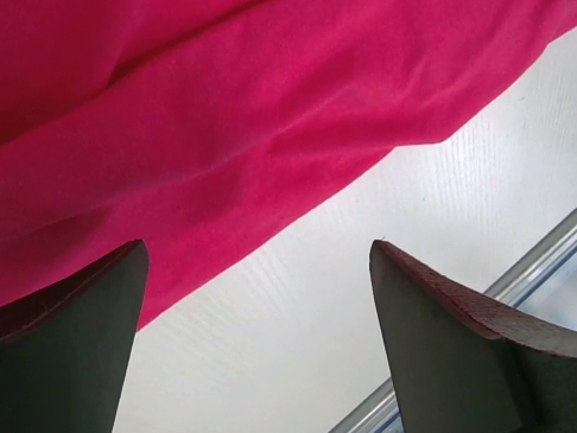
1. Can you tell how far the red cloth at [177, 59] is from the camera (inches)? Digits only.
5.2
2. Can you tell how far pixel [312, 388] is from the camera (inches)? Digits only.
13.8
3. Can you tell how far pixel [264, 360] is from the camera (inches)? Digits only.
11.1
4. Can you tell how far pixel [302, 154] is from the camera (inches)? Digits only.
7.5
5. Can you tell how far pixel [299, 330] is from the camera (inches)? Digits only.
11.4
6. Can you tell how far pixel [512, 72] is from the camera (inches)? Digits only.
9.0
